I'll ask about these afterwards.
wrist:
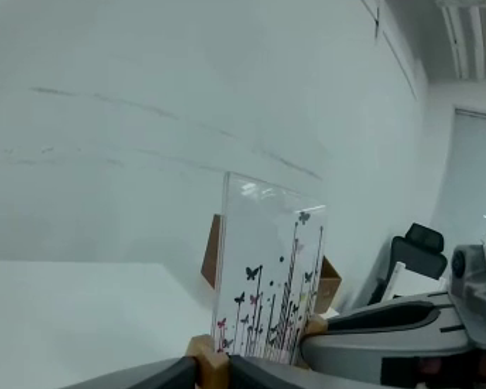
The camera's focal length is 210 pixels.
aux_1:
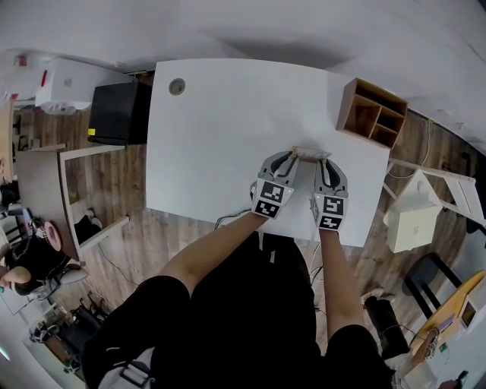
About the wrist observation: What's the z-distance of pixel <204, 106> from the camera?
59.4 cm or so.
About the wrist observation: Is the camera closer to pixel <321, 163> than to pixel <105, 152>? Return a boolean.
false
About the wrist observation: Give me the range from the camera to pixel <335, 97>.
That's 94.0 cm.
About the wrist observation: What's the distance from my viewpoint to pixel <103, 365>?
Close to 12.5 cm.
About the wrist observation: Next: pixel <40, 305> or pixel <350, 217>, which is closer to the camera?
Pixel <40, 305>.
